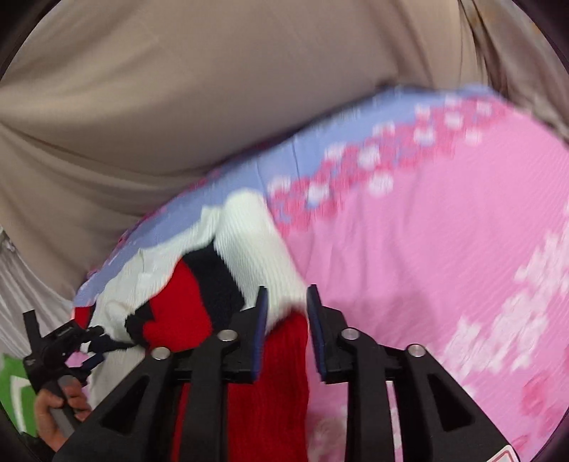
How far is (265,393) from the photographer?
0.146 m

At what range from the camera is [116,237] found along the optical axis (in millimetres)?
598

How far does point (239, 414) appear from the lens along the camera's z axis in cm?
13.8

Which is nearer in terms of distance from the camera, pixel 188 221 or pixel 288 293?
pixel 288 293

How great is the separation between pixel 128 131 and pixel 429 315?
566mm

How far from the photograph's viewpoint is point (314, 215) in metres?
0.261

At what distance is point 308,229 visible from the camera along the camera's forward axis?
0.822ft

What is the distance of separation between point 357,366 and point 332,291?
12.8 centimetres

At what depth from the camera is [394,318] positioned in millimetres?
146

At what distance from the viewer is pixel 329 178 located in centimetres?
29.0

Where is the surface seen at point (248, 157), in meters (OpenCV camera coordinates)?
(-0.089, -0.192, 0.487)

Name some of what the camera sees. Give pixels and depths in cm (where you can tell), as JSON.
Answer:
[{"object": "pink sheet", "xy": [426, 248], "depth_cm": 16.8}, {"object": "sweater", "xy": [234, 241]}]

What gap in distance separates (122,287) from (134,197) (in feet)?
0.901

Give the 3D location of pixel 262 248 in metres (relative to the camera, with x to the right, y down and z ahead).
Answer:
(-0.023, 0.010, 0.213)

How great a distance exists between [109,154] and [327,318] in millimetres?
581

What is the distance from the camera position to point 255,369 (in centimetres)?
6.8

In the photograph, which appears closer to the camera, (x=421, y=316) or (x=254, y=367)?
(x=254, y=367)

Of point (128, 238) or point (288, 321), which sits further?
point (128, 238)
